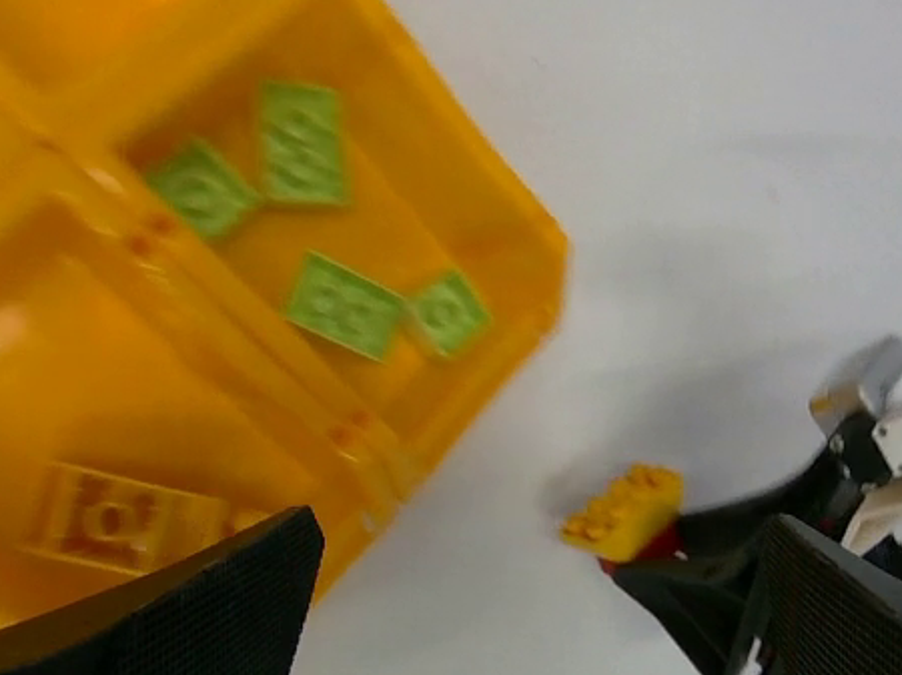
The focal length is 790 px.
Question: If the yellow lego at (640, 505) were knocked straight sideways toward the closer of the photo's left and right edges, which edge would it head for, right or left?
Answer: right

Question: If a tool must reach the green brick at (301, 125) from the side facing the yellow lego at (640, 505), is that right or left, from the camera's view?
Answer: right

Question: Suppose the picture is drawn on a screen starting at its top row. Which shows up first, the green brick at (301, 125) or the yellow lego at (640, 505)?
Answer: the green brick

